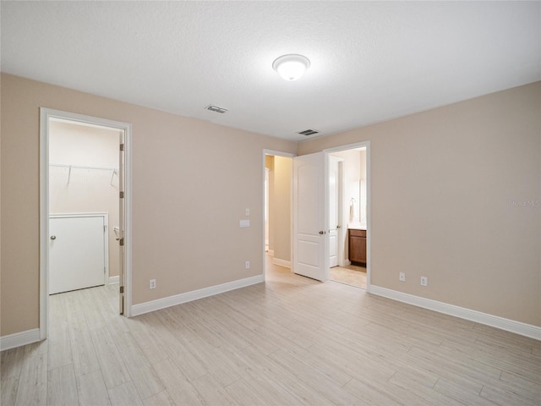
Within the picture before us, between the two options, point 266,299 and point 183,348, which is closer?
point 183,348

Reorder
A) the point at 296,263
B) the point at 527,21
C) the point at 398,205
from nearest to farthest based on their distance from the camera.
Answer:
the point at 527,21
the point at 398,205
the point at 296,263

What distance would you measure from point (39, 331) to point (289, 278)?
3.47 metres

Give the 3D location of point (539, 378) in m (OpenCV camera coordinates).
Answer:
(2.15, 1.40, 1.97)

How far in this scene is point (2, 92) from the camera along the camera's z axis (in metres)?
2.34

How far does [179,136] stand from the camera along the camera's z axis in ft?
11.5

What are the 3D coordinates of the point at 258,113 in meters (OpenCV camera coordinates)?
(-0.17, -1.26, 3.48)

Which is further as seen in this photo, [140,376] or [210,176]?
[210,176]

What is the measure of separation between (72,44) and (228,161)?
234 cm

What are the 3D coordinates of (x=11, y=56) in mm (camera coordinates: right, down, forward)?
(-2188, -1239, 2082)

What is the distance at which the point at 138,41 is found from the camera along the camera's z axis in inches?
75.3

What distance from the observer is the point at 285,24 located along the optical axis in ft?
5.64

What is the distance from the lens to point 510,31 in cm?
180

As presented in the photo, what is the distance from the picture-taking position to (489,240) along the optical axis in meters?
2.84

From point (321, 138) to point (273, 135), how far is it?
0.92 m

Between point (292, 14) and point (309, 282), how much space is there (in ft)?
12.9

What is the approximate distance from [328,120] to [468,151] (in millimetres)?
1811

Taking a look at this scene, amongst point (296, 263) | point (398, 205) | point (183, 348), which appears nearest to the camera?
point (183, 348)

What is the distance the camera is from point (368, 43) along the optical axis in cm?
192

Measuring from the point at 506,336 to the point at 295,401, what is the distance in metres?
2.45

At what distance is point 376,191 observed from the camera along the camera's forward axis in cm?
384

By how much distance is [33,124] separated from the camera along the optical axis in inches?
98.0

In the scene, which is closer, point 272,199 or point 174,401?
point 174,401
